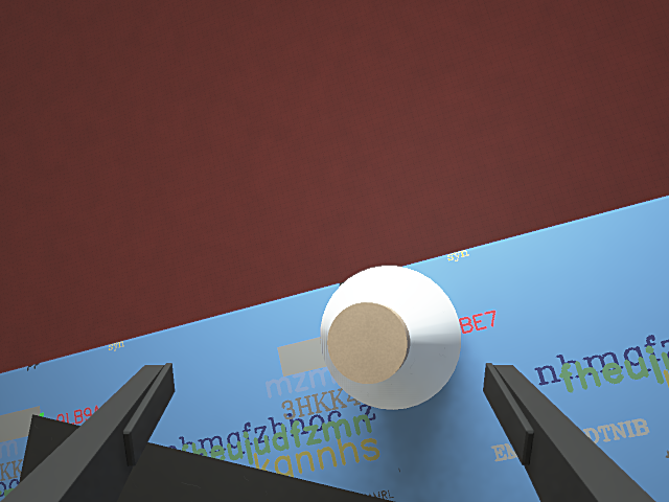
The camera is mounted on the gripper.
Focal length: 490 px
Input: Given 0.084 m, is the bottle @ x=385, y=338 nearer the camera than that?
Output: No.
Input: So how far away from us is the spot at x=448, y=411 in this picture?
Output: The camera is 0.37 m from the spot at x=448, y=411.
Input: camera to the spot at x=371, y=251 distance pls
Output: 1.35 m, roughly.
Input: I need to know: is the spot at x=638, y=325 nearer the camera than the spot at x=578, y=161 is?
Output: Yes.
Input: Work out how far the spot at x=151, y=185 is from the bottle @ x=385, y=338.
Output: My estimate is 1.51 m.
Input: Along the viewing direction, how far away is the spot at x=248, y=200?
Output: Approximately 1.46 m.
